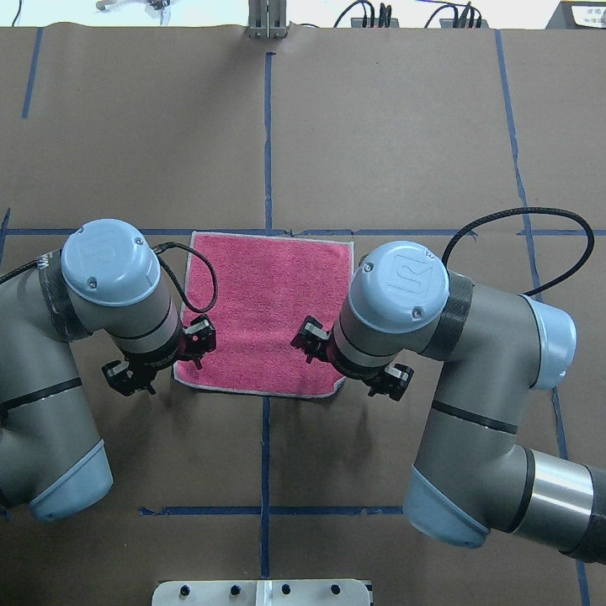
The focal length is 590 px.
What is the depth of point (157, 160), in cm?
94.1
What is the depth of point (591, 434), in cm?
79.1
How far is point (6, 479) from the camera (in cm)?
49.5
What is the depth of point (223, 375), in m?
0.815
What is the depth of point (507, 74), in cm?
100.5
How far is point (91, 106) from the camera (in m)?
0.977
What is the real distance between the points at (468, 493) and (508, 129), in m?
0.696
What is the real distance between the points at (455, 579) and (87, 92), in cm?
91.8
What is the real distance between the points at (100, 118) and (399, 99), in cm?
49.7
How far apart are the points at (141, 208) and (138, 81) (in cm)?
24.2
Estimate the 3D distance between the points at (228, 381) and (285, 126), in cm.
43.6
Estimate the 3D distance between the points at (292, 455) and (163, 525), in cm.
18.6
